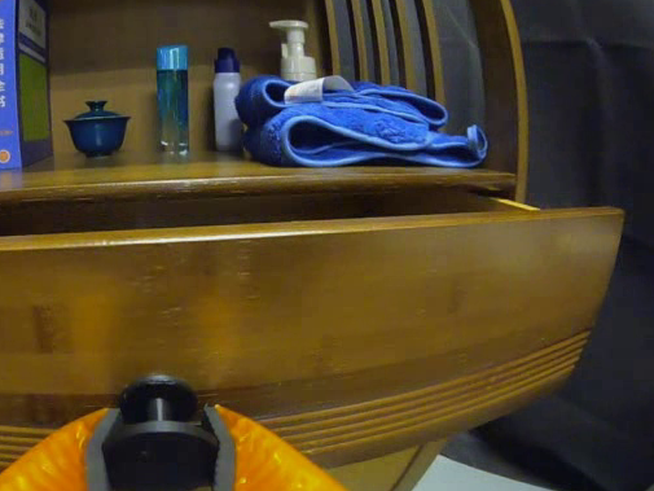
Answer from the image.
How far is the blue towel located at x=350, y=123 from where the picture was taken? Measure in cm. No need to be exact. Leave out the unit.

29

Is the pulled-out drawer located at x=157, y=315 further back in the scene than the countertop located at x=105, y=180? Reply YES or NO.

NO

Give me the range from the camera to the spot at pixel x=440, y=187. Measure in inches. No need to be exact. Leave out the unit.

11

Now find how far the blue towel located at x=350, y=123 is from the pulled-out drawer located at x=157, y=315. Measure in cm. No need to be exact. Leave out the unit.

22

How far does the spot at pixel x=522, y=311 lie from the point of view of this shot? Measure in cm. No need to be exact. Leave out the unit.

19

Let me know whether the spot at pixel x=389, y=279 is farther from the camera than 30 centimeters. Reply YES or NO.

NO

